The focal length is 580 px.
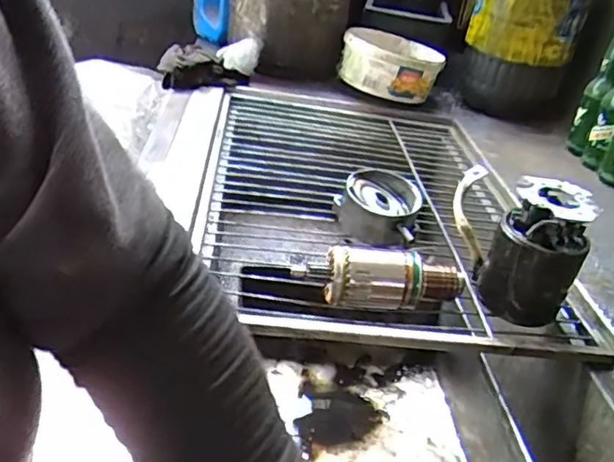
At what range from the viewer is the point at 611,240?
73.5cm

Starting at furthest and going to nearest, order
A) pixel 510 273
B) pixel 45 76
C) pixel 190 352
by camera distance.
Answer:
pixel 510 273 > pixel 190 352 > pixel 45 76

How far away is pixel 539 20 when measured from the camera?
3.188 feet

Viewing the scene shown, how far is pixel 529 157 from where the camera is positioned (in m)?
0.965

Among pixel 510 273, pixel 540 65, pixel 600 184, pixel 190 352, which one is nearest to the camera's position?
pixel 190 352

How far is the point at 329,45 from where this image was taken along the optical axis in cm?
111.0

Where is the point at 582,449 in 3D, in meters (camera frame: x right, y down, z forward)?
(0.266, 0.211, 0.557)

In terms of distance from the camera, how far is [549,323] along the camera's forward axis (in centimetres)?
59.3

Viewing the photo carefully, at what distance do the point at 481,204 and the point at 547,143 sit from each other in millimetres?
259

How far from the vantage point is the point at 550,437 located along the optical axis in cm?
62.3

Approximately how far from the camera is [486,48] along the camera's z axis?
106.4 centimetres

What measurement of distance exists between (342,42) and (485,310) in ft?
2.195

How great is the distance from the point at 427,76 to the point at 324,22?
0.235 metres

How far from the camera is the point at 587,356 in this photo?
1.868ft

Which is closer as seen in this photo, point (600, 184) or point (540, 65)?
point (600, 184)

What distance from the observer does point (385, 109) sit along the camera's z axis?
3.492ft

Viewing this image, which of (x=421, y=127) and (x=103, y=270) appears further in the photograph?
(x=421, y=127)

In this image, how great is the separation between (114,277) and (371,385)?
571 millimetres

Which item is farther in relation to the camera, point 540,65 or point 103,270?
point 540,65

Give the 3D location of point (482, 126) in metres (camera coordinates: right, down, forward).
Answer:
(0.335, -0.198, 1.098)

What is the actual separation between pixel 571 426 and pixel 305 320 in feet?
0.998

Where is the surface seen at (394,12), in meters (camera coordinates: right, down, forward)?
(0.180, -0.446, 1.182)

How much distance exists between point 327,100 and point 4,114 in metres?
0.915
